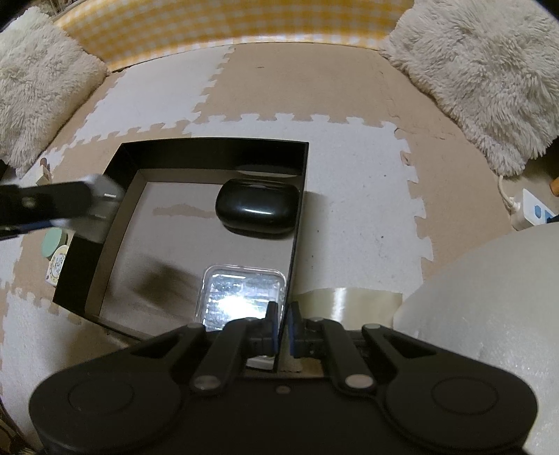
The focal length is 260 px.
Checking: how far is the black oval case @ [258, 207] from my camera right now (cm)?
22.5 cm
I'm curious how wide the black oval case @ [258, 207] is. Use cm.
5.3 cm
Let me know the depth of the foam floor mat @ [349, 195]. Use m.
0.261 m
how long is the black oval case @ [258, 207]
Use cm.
7.6 cm
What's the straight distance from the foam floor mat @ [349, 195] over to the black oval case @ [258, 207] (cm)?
9.8 cm
